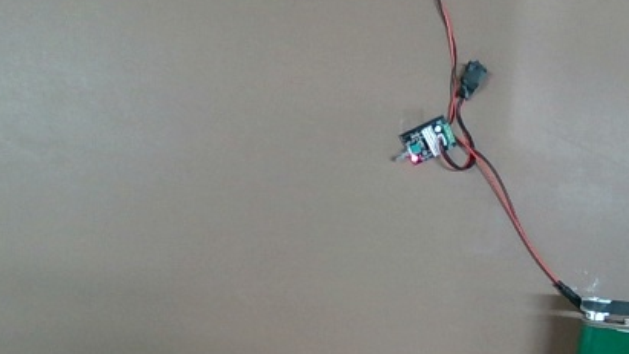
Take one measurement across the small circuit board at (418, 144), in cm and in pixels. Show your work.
Physical size ≈ 6.0 cm
Edges: (398, 154), (451, 129)
Apparent size = √((451 - 398)² + (154 - 129)²) = 59 px
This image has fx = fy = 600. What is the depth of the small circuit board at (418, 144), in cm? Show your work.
Distance = focal length · physical size / apparent size = 600 · 6.0 / 59 = 61.0 cm
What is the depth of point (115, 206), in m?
0.611
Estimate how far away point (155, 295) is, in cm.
61.7
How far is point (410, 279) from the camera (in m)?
0.627
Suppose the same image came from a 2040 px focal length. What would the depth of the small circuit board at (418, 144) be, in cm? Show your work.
Distance = focal length · physical size / apparent size = 2040 · 6.0 / 59 = 207.5 cm
